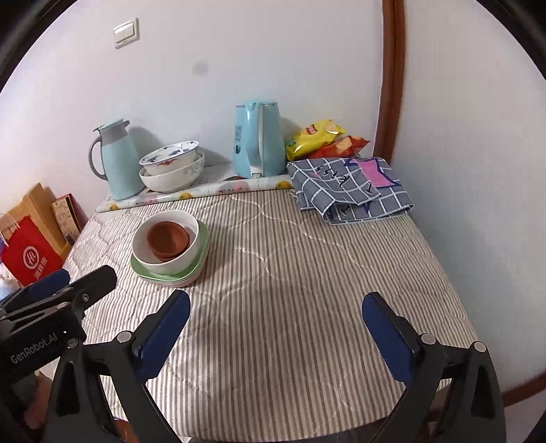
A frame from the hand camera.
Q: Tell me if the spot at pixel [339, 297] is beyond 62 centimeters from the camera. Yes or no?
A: no
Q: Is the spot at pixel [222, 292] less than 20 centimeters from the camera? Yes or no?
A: no
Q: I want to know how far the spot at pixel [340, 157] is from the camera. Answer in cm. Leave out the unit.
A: 49.9
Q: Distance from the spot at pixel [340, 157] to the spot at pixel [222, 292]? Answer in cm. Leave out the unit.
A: 41.0
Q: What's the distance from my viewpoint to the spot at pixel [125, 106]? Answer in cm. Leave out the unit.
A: 48.8
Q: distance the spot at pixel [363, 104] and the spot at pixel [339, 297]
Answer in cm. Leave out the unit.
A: 61.5
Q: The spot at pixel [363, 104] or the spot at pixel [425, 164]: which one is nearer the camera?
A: spot at pixel [425, 164]
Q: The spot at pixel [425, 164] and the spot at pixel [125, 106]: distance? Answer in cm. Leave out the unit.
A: 92.7
